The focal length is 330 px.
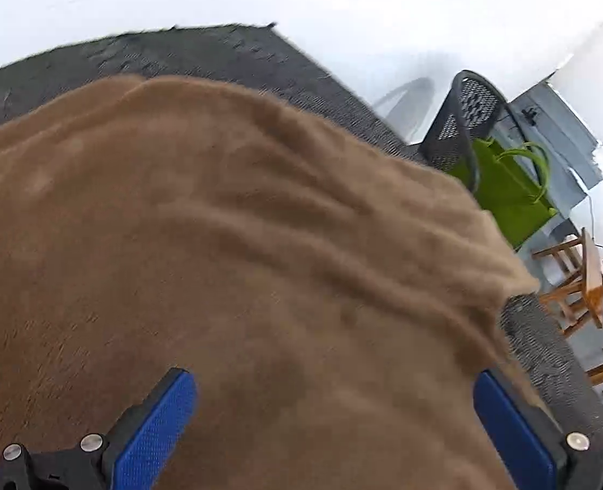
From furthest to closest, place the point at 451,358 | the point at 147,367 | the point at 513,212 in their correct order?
the point at 513,212, the point at 451,358, the point at 147,367

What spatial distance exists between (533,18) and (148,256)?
1.404m

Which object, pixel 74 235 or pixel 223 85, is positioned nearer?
pixel 74 235

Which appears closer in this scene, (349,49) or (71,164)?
(71,164)

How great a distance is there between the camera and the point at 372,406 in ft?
0.496

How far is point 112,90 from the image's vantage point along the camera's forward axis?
187mm

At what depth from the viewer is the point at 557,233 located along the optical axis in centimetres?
222.5

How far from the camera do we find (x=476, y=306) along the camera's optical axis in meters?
0.212

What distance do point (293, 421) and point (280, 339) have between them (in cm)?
4.0

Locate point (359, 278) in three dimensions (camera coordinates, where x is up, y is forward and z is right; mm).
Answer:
(-20, 193, 34)

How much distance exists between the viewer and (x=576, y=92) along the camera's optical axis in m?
1.701

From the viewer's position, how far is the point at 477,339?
195 mm

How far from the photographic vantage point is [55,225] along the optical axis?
0.450 ft

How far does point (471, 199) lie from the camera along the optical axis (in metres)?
0.312

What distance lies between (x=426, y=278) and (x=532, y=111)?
8.922 ft

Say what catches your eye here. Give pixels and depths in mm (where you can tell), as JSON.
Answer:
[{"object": "brown fleece garment", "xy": [211, 284], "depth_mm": 159}, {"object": "green bag", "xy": [508, 187], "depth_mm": 721}, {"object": "dark patterned table", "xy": [189, 52], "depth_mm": 306}, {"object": "black mesh chair", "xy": [465, 122]}]

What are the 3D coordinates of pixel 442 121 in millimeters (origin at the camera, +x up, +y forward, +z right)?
(343, 803, 372)

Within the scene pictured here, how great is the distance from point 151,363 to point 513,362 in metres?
0.239
